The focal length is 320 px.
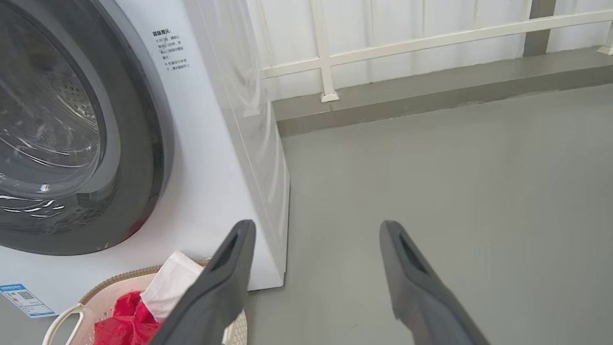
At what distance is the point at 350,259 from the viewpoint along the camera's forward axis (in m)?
0.72

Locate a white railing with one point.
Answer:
(410, 45)

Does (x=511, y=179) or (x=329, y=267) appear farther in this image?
(x=511, y=179)

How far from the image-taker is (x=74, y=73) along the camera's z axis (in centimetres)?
41.7

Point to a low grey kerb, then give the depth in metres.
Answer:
(474, 85), 1.272 metres

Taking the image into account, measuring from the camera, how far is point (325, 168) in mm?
1093

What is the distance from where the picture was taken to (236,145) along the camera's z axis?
49.6 centimetres

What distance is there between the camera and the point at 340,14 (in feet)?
4.38

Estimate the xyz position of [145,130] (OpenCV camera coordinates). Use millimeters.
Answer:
(-210, -54, 410)

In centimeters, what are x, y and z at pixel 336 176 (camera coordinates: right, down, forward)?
(9.5, 1.3, 103.9)

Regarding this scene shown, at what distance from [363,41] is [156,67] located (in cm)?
113.8

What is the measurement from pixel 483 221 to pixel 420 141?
0.45 metres

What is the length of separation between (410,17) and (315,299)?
1210 millimetres

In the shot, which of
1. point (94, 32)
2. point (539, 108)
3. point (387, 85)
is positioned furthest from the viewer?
point (387, 85)

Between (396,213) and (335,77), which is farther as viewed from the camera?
(335,77)

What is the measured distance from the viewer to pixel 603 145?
0.92 metres

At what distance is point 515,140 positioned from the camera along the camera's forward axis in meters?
1.02

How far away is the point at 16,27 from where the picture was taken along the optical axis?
0.39 metres

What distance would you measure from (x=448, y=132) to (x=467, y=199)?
0.40 meters
